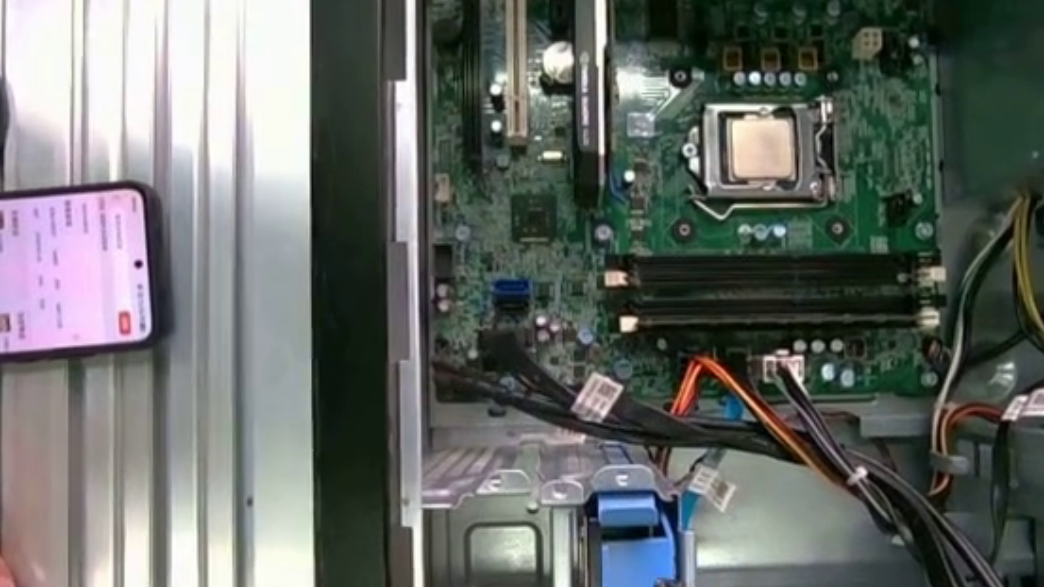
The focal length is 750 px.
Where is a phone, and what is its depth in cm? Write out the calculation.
Pixel: (68, 268)
Edges: (71, 185), (84, 354)
Apparent span = sqrt((84 - 71)**2 + (354 - 185)**2) = 169 px
Actual span ~ 8.0 cm
Distance = focal length * actual span / apparent span = 750 * 8.0 / 169 = 35.5 cm
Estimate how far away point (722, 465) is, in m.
0.374
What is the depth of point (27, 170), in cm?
36.1
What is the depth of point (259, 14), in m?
0.368
